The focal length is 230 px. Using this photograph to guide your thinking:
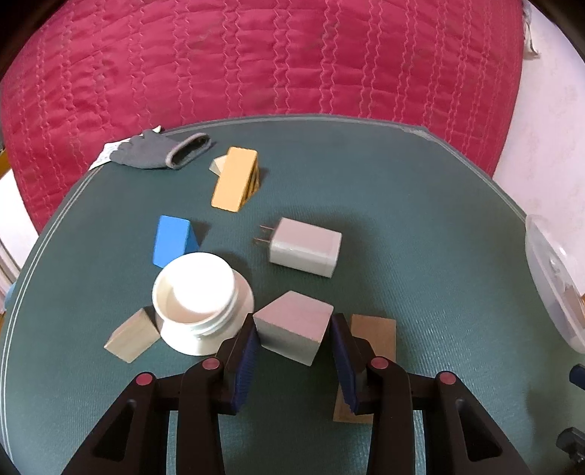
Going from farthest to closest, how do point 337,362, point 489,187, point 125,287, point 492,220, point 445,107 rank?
1. point 445,107
2. point 489,187
3. point 492,220
4. point 125,287
5. point 337,362

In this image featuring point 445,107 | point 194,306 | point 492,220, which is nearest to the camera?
point 194,306

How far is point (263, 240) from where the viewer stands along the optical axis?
177 mm

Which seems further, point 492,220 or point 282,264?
point 492,220

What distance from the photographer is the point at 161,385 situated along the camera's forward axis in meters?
0.066

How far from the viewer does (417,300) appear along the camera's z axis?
0.141 m

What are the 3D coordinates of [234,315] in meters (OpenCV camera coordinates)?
(-0.032, 0.042, 0.121)

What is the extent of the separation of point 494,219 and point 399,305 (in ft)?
0.766

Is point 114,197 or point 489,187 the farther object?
point 489,187

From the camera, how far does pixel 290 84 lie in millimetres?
415

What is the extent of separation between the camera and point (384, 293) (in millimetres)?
146

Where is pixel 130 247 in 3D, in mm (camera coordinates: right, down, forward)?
(-144, 5, 170)

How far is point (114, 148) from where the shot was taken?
34.5 centimetres

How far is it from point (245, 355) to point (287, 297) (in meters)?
0.043

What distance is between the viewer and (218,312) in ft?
0.355

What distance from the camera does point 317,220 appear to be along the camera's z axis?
0.197 meters

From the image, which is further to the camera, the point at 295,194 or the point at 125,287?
the point at 295,194

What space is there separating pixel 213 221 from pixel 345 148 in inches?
8.86

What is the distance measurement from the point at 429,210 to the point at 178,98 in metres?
0.484

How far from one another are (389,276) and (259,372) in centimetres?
11.0

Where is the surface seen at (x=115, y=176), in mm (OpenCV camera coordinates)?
(-266, -99, 269)

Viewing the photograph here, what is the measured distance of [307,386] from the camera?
0.102 m

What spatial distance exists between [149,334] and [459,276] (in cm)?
23.1
